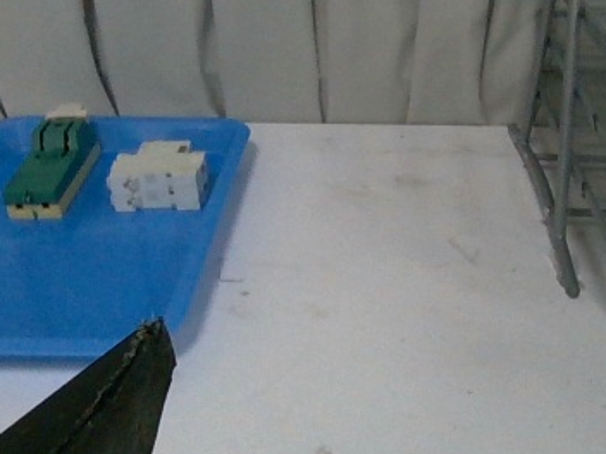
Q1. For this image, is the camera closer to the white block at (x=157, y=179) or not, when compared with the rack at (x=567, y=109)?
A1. No.

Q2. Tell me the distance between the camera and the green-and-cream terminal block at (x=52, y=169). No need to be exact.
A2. 0.62 m.

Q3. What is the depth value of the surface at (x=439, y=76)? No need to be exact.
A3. 0.69 m.

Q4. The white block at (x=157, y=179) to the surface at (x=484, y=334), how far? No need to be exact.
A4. 0.30 m.

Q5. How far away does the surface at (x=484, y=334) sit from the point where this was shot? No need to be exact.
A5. 0.47 m.

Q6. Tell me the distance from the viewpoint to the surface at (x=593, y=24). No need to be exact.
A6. 0.46 m.

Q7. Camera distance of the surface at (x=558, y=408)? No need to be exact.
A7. 0.42 m.

